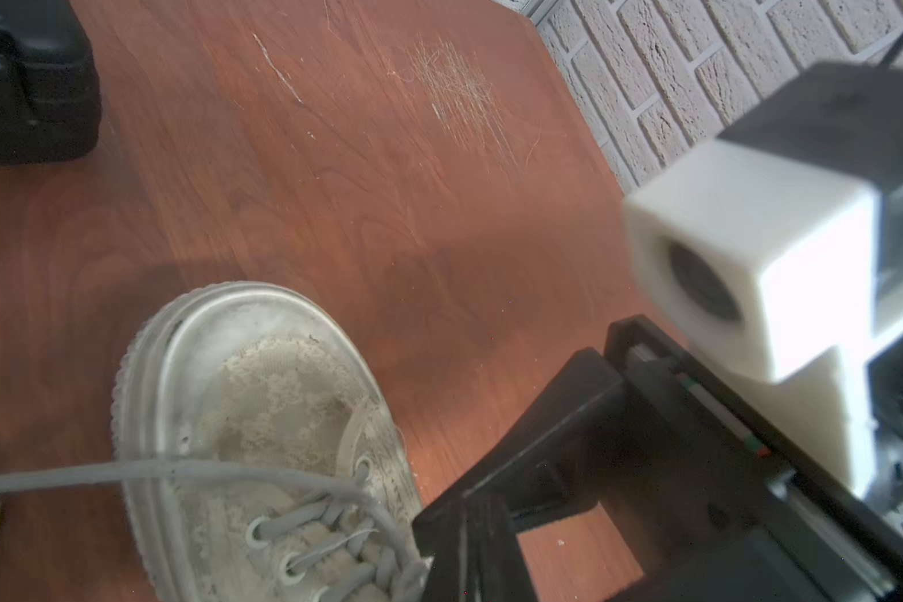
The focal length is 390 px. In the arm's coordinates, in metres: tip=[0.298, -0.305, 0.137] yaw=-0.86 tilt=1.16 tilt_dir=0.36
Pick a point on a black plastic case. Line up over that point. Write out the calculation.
Black plastic case: at (30, 70)
Where the gripper would land: (366, 524)
Error right in the image ≈ -0.141 m
Error up in the image ≈ 0.120 m
Image right, in the arm's axes = (cos(yaw), sin(yaw)) = (cos(-0.86), sin(-0.86)) = (0.652, -0.758)
Image up, in the arm's axes = (-sin(yaw), cos(yaw)) = (0.758, 0.652)
Move = error right * image right + error up * image up = -0.141 * (0.652, -0.758) + 0.120 * (0.758, 0.652) = (-0.001, 0.185) m
Goal = tip + move = (0.298, -0.305) + (-0.001, 0.185) = (0.297, -0.120) m
Distance to move = sqrt((-0.001)^2 + 0.185^2) = 0.185 m
Lined up before moving (within 0.02 m)? 0.185 >= 0.02, so no
